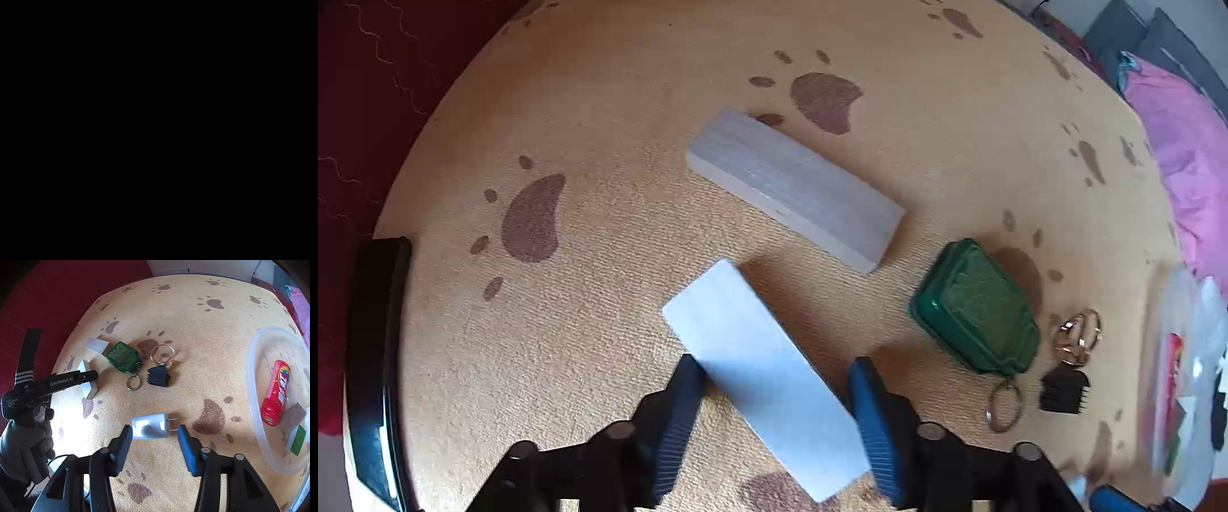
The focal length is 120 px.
| distance from camera to the point at (73, 317) (mm) | 338 |
| farther one between the point at (205, 384) and the point at (177, 337) | point at (177, 337) |
| nearer the camera, the point at (130, 344) or the point at (119, 300) | point at (130, 344) |
| viewer distance to the point at (207, 363) (mm) | 152 |
| measured depth of the point at (257, 415) (mm) | 89 |
| 3D dist the point at (177, 337) to the point at (73, 317) (mm) | 485 |
